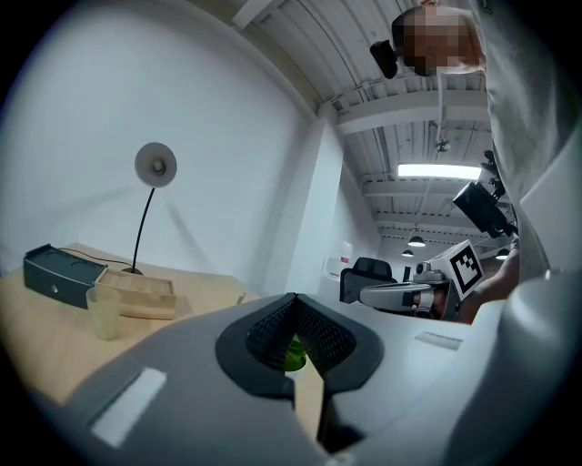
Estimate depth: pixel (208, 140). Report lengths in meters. 0.688 meters.
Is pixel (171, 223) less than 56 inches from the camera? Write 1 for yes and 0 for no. 1
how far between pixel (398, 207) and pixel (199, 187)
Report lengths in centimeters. The distance is about 471.6 centimeters.
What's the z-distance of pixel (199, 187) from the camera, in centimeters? Pixel (199, 187) sits about 70.5 centimeters away.
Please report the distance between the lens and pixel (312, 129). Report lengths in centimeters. Somewhere near 133.0 centimeters.
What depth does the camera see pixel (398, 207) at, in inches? Roughly 138.7 inches.
